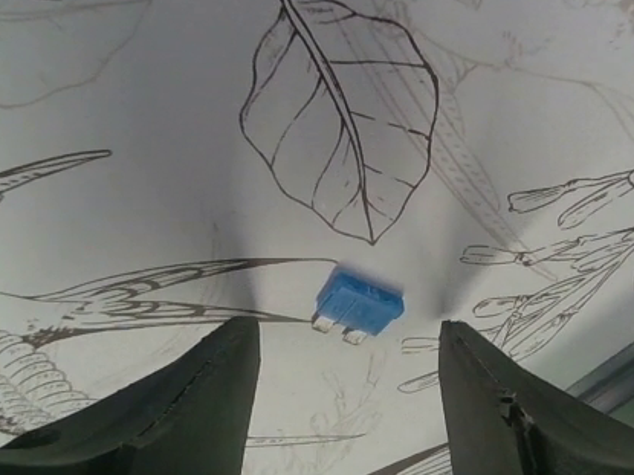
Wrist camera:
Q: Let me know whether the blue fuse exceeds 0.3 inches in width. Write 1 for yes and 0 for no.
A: 1
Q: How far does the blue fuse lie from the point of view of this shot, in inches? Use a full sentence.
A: The blue fuse is at a depth of 5.9 inches.
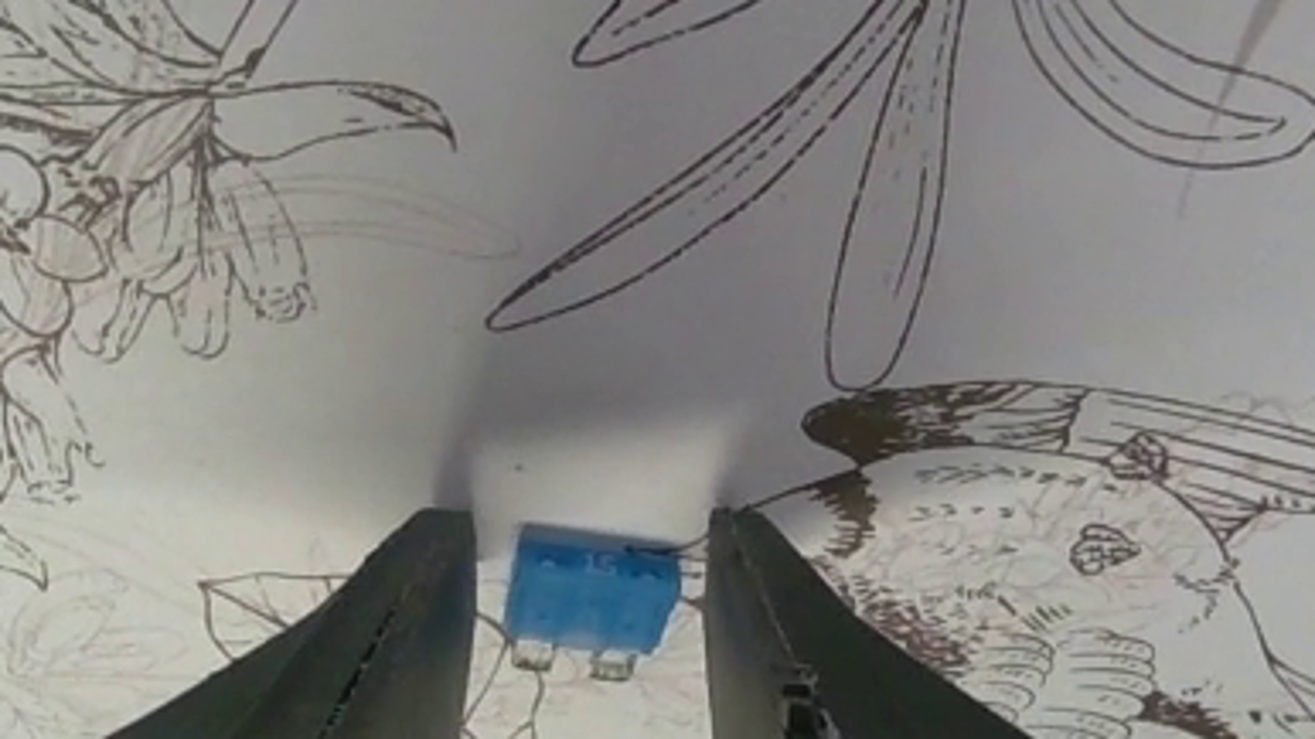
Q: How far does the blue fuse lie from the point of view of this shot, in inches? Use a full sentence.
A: The blue fuse is at a depth of 6.0 inches.
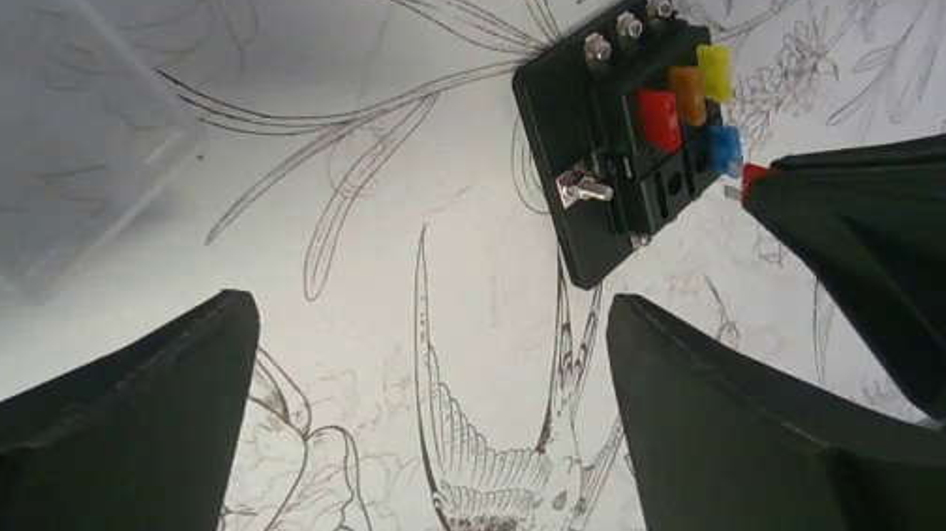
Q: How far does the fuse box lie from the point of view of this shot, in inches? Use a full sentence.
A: The fuse box is at a depth of 9.0 inches.
